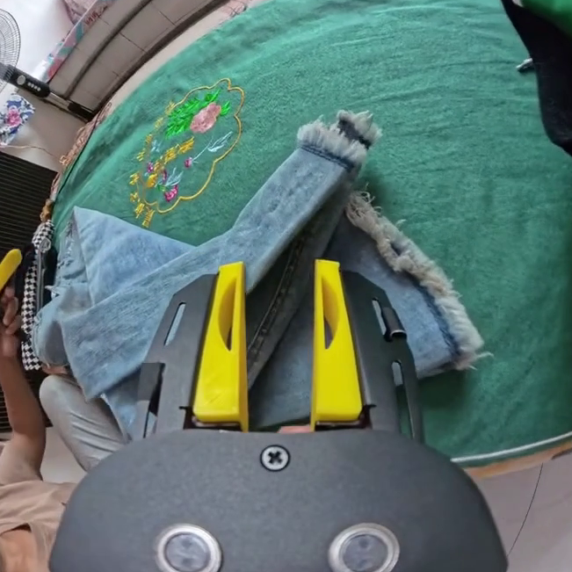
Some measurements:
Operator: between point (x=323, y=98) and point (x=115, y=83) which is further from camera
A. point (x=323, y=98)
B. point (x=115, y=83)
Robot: B. point (x=115, y=83)
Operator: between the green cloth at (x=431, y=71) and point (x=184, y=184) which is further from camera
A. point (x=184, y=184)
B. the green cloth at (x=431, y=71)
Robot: A. point (x=184, y=184)
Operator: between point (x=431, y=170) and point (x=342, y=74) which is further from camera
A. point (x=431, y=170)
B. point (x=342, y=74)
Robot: B. point (x=342, y=74)
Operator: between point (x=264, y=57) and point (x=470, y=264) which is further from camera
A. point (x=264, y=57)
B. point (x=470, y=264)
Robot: A. point (x=264, y=57)
